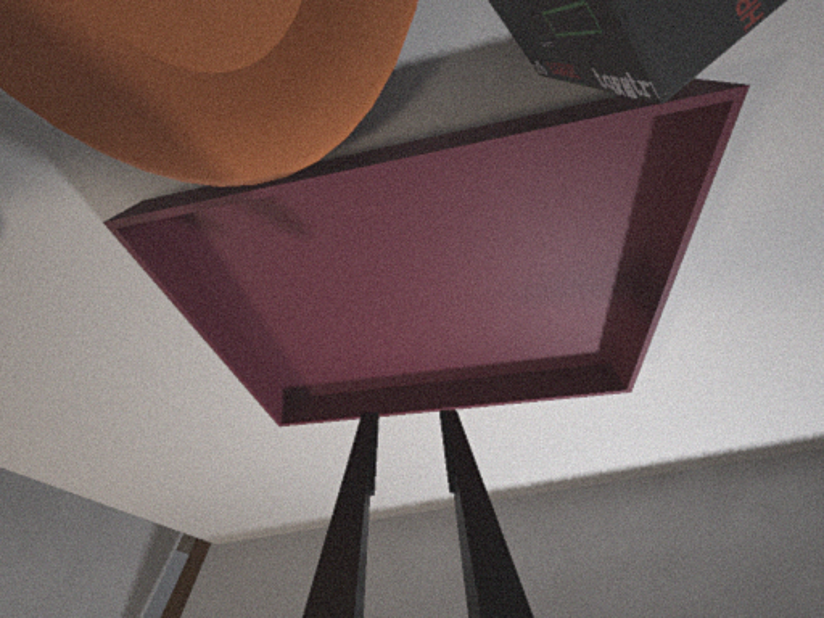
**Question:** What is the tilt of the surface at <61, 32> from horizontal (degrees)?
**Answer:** 28 degrees.

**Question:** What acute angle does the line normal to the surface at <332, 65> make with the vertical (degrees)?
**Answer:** 31 degrees.

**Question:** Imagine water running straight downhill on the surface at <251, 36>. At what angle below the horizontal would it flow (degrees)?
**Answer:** 0 degrees.

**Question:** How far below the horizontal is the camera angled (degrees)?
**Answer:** 51 degrees.

